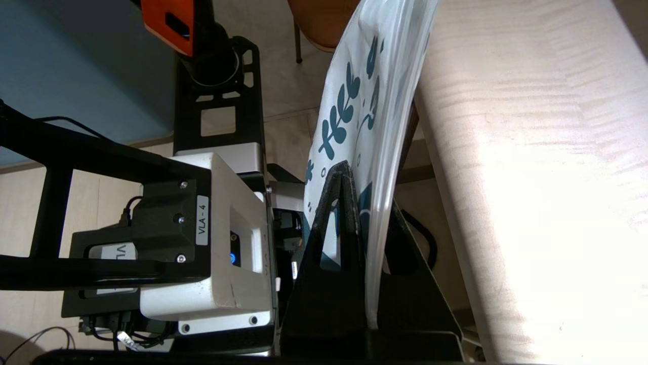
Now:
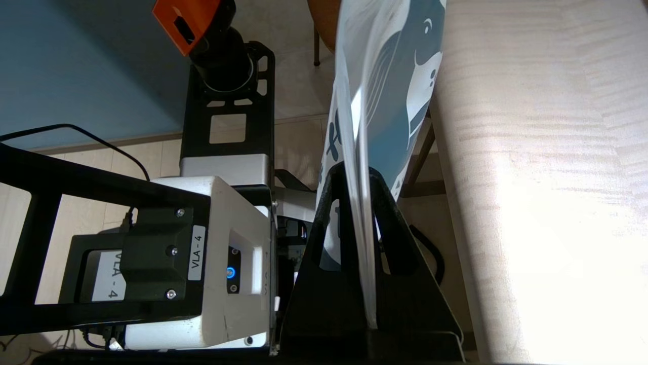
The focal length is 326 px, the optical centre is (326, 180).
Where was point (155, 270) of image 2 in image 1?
[164, 237]
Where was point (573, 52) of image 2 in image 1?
[536, 21]
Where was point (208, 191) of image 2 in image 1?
[209, 165]
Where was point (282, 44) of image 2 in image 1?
[263, 44]
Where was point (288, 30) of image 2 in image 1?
[269, 29]
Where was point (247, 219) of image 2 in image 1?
[244, 199]
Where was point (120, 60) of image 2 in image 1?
[104, 65]
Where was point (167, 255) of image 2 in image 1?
[175, 223]
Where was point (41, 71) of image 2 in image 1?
[23, 81]
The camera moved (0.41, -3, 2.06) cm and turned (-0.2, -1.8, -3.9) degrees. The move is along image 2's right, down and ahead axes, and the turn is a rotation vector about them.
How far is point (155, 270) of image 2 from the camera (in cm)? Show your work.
In image 1: (164, 237)
Lens distortion: small
Without the rotation = (164, 237) rotated by (0.2, 1.8, 3.9) degrees = (173, 224)
Parallax in y = 224 - 270 = -46 px
Pixels from centre = 224 - 180 = 44 px
Depth = (focal length × move down - pixels from centre × move ahead) / parallax = (326 × (-3) - 44 × 2.06) / (-46) = (-978 - 90.64) / (-46) = -1068.64 / (-46) = 23.2 cm
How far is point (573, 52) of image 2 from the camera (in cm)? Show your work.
In image 1: (536, 21)
Lens distortion: small
Without the rotation = (536, 21) rotated by (0.2, 1.8, 3.9) degrees = (562, 31)
Parallax in y = 31 - 52 = -21 px
Pixels from centre = 31 - 180 = -149 px
Depth = (focal length × move down - pixels from centre × move ahead) / parallax = (326 × (-3) - (-149) × 2.06) / (-21) = (-978 - (-306.94)) / (-21) = -671.06 / (-21) = 32.0 cm
